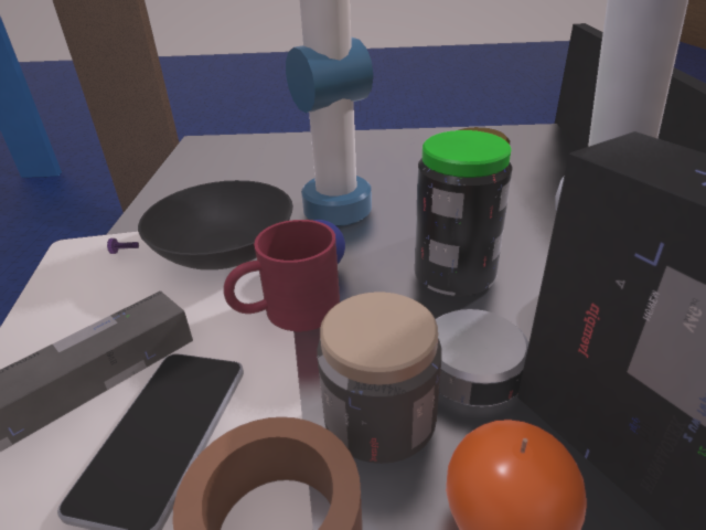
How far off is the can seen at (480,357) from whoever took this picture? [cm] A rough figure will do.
40 cm.
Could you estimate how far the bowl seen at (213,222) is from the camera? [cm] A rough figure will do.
64 cm.
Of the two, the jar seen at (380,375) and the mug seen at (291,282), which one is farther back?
The mug.
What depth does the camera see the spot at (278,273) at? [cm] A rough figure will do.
45 cm.
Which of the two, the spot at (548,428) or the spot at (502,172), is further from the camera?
The spot at (502,172).
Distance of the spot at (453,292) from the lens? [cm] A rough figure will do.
51 cm.
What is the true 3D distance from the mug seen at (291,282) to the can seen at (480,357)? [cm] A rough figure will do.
17 cm.
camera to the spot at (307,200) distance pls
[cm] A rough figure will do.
64 cm.
